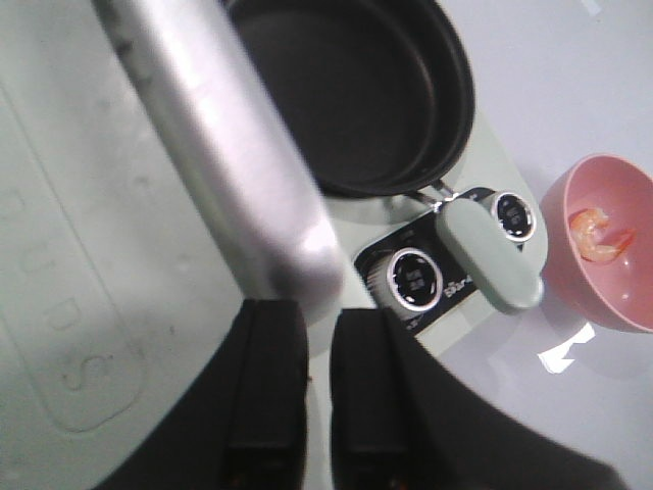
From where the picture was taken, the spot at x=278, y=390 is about 8 cm away.
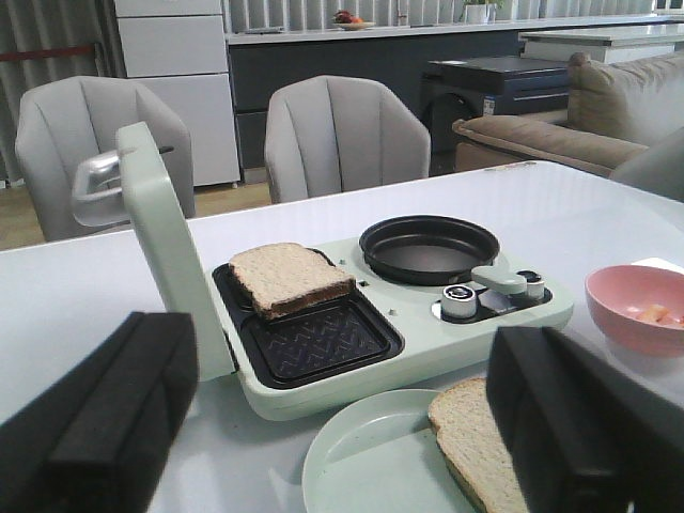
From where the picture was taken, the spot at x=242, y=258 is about 61 cm away.
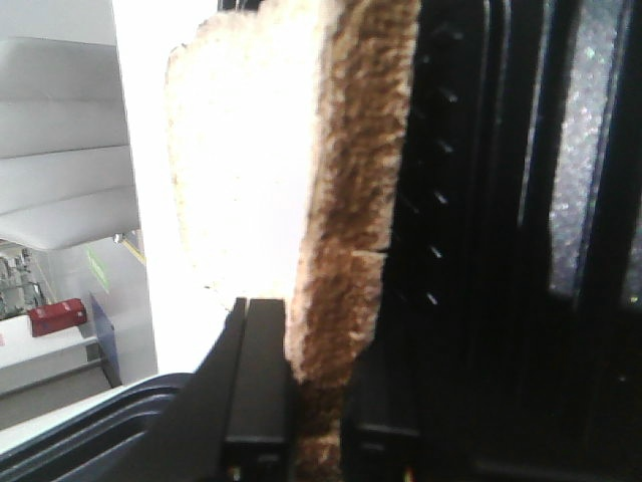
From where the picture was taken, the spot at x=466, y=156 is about 11 cm away.
